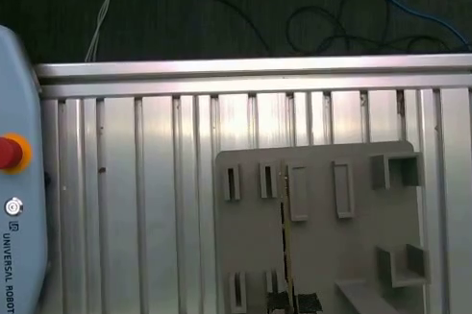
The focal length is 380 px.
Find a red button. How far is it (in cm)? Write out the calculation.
Position in the image: (3, 154)
Edge pixels: (2, 137), (2, 168)
Size in the image = 168 - 137 = 31 px
Real size ≈ 2.7 cm
Distance from the camera = focal length × real size / size in the image = 380 × 2.7 / 31 = 33.1 cm
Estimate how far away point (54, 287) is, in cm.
38.7
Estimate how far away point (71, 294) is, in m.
0.388
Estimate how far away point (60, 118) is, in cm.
39.7
